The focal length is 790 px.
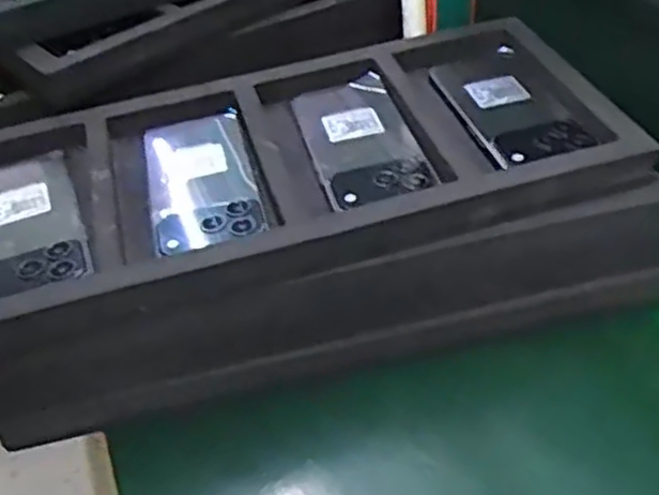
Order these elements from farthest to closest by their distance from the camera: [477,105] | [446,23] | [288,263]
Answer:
[446,23] → [477,105] → [288,263]

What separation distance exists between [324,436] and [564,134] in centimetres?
26.4

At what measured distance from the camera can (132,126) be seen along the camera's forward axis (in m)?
0.637

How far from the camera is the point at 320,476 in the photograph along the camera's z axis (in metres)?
0.500

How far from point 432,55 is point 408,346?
263mm

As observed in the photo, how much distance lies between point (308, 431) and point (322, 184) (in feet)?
0.536

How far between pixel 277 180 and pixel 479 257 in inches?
5.73

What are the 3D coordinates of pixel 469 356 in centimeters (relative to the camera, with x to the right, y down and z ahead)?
(9.2, 7.1, 51.6)

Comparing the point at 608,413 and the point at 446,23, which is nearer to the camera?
the point at 608,413

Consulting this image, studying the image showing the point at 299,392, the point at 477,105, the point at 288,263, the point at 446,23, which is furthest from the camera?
the point at 446,23

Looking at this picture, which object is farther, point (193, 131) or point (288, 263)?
point (193, 131)

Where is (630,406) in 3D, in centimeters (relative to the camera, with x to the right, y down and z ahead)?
(18.6, 9.8, 48.5)

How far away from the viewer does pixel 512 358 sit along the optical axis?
20.12 inches

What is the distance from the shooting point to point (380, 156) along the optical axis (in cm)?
55.0

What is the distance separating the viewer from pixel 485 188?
0.495 m

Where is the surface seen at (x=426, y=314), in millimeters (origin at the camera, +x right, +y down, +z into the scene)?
(64, 44, 521)

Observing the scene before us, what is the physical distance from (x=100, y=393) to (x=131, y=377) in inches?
0.99

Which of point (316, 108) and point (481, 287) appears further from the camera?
point (316, 108)

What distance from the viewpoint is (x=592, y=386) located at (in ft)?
1.622

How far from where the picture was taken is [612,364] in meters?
0.500

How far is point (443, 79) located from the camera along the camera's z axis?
631mm

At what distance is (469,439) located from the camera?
0.498 m

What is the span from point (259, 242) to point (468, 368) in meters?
0.160
